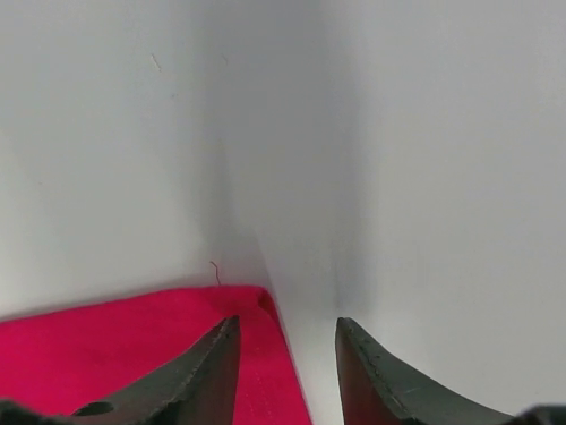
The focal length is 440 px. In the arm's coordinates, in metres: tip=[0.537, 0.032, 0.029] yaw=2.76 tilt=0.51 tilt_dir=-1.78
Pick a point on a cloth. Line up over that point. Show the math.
Cloth: pixel (57, 362)
Where the gripper would land: (290, 309)
Error right in the picture: about -0.094 m
Error up in the picture: about -0.026 m
Picture right, in the arm's axes = (cos(yaw), sin(yaw)) = (cos(2.76), sin(2.76)) = (-0.928, 0.372)
Picture up, in the arm's axes = (-sin(yaw), cos(yaw)) = (-0.372, -0.928)
Move = error right * picture right + error up * picture up = -0.094 * (-0.928, 0.372) + (-0.026) * (-0.372, -0.928) = (0.097, -0.011) m
Goal = tip + move = (0.537, 0.032) + (0.097, -0.011) = (0.634, 0.021) m
Length of the move = sqrt(0.097^2 + (-0.011)^2) = 0.098 m
Already lined up (within 0.02 m)? 0.098 >= 0.02, so no
